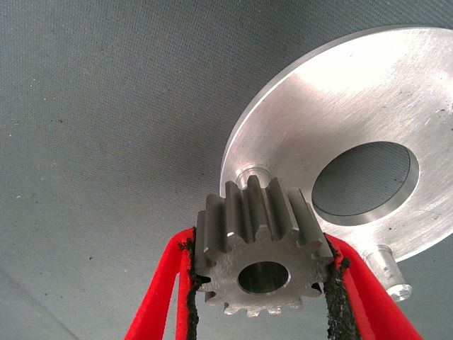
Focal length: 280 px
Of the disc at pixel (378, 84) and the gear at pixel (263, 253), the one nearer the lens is the gear.
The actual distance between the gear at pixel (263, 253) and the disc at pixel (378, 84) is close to three inches.
